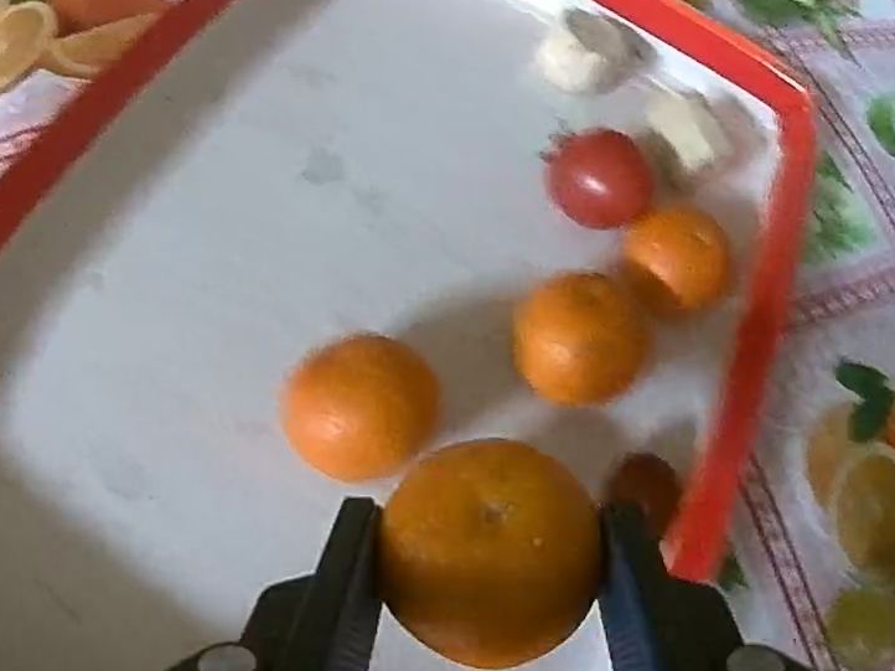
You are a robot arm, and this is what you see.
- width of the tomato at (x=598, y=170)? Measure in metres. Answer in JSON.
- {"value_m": 0.032}
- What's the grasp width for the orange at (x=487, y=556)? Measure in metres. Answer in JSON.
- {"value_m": 0.032}
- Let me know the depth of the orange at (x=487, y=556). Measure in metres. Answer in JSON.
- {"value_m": 0.102}
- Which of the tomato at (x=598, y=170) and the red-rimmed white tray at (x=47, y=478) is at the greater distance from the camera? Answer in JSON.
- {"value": "tomato"}
